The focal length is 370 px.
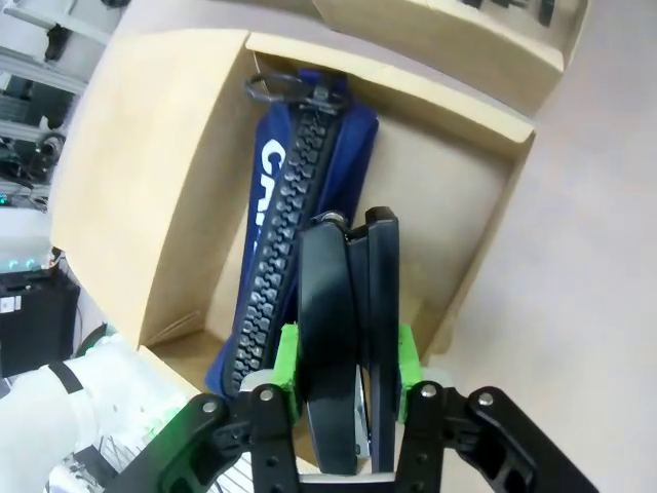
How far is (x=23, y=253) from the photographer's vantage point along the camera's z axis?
159.3 centimetres

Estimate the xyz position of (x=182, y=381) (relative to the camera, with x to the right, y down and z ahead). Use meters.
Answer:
(-0.102, 0.090, 0.235)

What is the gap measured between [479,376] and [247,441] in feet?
0.699

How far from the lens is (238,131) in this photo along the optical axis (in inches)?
9.80

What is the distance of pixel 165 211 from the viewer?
0.232 metres

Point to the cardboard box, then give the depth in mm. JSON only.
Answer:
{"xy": [431, 195], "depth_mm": 256}

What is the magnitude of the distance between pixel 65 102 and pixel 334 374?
2204 millimetres

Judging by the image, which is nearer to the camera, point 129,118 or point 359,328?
point 359,328

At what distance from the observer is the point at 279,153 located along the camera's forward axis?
0.210 metres

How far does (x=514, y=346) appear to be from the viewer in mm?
245

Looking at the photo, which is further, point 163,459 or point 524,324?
point 524,324

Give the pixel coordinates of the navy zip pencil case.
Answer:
(272,175)

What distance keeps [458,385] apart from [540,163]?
0.177m

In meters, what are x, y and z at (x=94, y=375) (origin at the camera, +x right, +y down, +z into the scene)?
(-0.296, 0.154, 0.385)

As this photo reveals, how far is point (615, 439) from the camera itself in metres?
0.215

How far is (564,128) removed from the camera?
8.85 inches

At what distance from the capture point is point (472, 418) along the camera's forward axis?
0.302 feet

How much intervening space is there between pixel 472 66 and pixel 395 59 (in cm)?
7.2

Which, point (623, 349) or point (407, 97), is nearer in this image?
point (407, 97)
